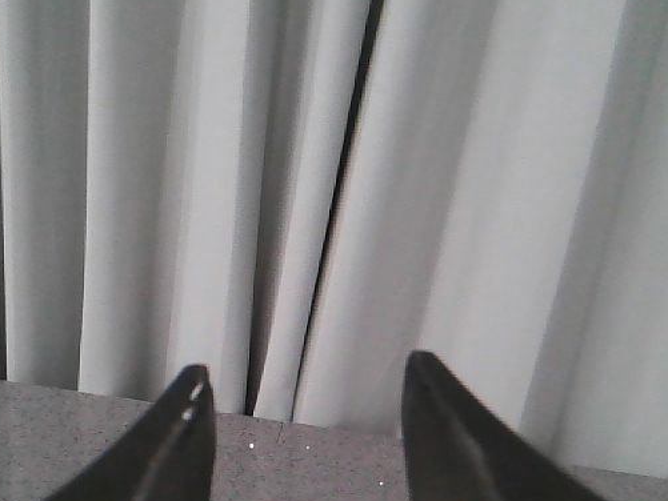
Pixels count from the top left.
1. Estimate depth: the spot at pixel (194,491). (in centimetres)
9.2 cm.
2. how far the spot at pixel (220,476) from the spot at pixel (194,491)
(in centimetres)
56.5 cm.
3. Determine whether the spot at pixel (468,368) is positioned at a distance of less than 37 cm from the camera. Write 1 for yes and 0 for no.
0
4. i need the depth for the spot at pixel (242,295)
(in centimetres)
67.5 cm.
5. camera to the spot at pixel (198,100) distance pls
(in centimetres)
62.6 cm.
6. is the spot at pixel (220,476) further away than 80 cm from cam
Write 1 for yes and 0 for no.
0
